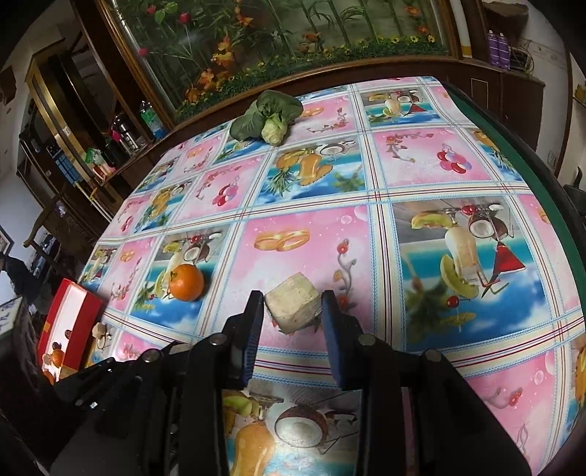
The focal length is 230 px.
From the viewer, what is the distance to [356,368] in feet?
0.219

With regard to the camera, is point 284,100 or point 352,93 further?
point 352,93

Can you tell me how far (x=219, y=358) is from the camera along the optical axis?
0.068 m

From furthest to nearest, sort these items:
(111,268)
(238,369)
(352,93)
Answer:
(352,93), (111,268), (238,369)

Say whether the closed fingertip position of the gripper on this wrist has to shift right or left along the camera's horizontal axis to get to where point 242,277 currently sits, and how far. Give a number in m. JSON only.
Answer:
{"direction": "left", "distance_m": 0.043}

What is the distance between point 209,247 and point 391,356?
0.213 m

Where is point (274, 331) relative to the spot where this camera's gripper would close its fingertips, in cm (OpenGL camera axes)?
(-1.2, -2.8, -2.3)

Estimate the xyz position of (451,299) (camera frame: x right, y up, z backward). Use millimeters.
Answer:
(106, -38, -118)

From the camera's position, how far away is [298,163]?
11.20 inches

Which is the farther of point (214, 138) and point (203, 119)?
point (203, 119)

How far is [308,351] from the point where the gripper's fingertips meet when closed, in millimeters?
37

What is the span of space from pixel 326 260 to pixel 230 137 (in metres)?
0.397

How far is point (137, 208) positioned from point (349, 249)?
47.8 centimetres

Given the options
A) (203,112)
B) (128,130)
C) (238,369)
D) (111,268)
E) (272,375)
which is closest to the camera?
(238,369)

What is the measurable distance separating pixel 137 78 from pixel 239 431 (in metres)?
1.717

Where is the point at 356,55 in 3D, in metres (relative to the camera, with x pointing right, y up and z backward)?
(0.334, 0.940, -0.813)

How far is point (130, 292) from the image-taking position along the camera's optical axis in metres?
0.245

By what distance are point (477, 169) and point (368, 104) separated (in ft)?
0.779

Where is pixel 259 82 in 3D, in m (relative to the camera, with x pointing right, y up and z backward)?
(-0.171, 0.878, -1.017)

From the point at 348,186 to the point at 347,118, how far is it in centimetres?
18.9

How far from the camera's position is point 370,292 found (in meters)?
0.146

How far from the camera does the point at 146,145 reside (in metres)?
1.302

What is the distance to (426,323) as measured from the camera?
117 millimetres

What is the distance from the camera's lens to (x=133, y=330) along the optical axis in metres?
0.199

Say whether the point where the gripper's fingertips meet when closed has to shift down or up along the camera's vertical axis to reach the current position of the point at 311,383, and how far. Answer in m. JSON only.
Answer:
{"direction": "down", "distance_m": 0.052}

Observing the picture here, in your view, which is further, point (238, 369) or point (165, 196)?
point (165, 196)

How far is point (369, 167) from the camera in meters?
0.229
